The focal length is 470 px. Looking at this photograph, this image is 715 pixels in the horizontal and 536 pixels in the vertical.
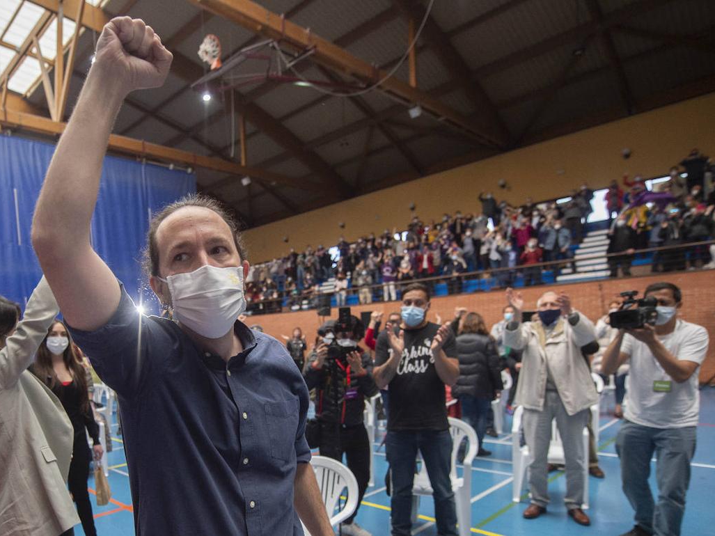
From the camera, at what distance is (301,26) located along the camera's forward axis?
39.5 ft

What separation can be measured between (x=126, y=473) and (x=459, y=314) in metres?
4.72

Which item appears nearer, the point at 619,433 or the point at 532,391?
the point at 619,433

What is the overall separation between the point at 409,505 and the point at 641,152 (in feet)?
44.5

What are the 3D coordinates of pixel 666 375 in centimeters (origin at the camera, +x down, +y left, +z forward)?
(70, -200, 308)

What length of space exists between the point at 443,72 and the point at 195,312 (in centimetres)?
1402

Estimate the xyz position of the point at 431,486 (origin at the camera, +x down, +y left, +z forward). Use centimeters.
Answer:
(147, -50, 321)

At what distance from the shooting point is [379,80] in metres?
11.1

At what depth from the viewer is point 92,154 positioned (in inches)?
28.8

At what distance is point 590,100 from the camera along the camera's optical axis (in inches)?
548

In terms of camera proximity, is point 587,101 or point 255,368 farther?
point 587,101

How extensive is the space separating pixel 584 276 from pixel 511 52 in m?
6.31

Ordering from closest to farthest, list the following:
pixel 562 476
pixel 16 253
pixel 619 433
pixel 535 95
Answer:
pixel 619 433 < pixel 562 476 < pixel 16 253 < pixel 535 95

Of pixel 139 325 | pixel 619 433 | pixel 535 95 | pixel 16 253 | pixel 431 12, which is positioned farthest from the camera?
pixel 535 95

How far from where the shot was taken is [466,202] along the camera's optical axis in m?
16.6

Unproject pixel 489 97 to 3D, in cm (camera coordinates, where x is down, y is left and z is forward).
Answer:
(-520, -400, 1445)

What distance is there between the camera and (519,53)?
12.7 metres

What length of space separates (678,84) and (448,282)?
8.20 m

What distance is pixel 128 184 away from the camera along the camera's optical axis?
1026 cm

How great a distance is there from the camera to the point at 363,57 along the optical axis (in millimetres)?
12792

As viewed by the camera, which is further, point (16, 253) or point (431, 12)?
point (431, 12)

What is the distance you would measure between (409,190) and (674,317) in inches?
602

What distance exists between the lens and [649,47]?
39.6 ft
